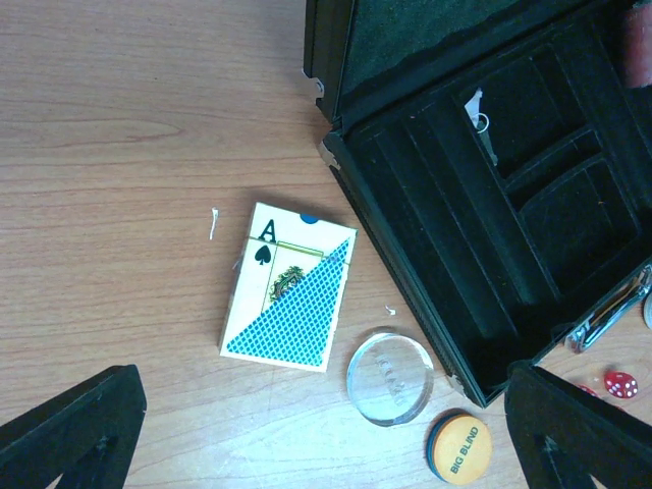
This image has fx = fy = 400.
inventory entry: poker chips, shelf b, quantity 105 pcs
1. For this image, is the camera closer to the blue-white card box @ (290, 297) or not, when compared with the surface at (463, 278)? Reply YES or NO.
YES
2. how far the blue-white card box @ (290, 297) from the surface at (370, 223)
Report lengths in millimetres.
That's roughly 70 mm.
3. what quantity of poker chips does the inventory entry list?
105 pcs
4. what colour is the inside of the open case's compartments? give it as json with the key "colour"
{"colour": "black"}
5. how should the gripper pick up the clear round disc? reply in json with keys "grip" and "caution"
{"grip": "close gently on opposite edges of the rim", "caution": "it's smooth and may slip, so don't squeeze too hard"}
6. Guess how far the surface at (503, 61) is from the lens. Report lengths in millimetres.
285 mm from the camera.
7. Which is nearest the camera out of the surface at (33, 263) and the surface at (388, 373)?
The surface at (33, 263), by the look of it.
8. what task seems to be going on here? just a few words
packing or unpacking a game set
